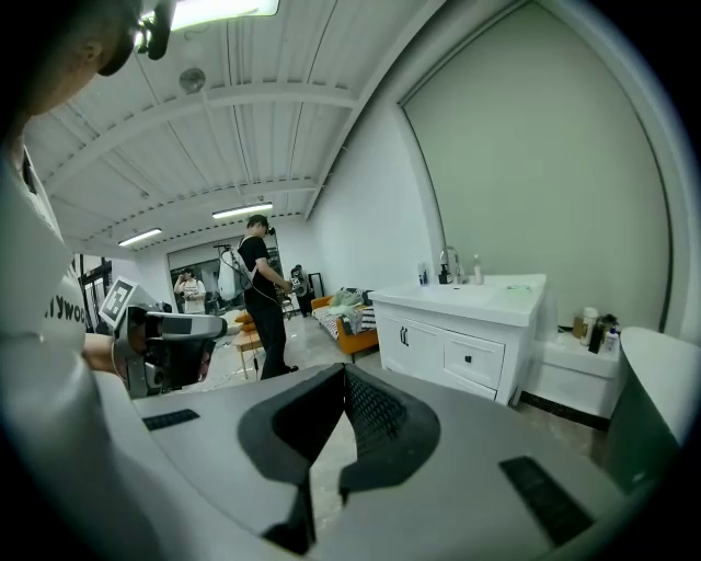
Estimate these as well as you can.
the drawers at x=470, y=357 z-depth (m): 0.60
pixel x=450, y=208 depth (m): 1.16
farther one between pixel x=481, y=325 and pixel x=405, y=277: pixel x=405, y=277
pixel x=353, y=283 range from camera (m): 2.82
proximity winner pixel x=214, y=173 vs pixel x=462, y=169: pixel x=462, y=169
